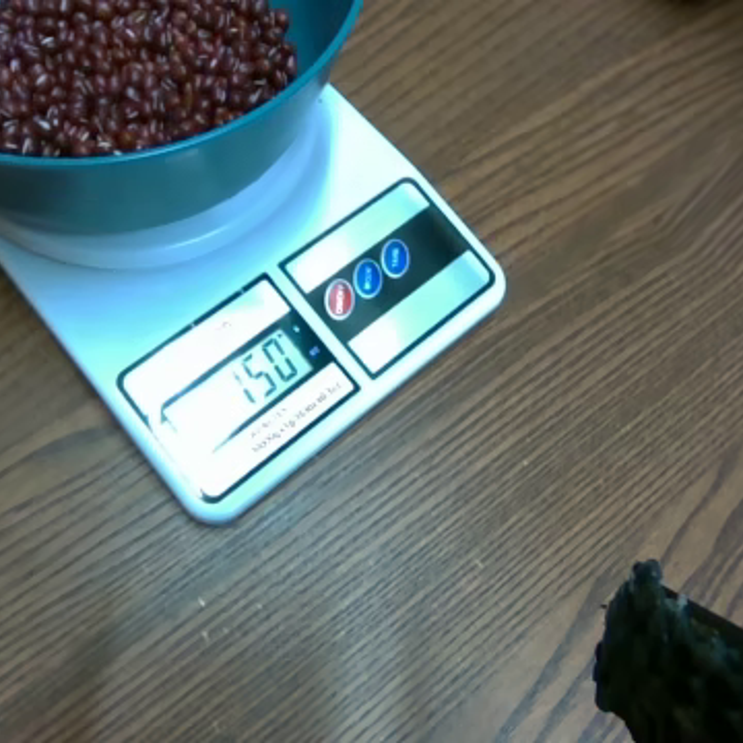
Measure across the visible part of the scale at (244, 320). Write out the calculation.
Physical size ~ 15.0 cm
Opposite edges: (80, 366), (382, 136)
Apparent size = sqrt((382 - 80)**2 + (366 - 136)**2) = 380 px
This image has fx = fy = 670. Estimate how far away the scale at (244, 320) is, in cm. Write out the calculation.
Distance = focal length * physical size / apparent size = 670 * 15.0 / 380 = 26.4 cm
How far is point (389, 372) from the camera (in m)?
0.245
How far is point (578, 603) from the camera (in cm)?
23.5
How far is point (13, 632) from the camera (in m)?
0.219
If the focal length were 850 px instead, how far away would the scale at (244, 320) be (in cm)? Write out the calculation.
Distance = focal length * physical size / apparent size = 850 * 15.0 / 380 = 33.6 cm
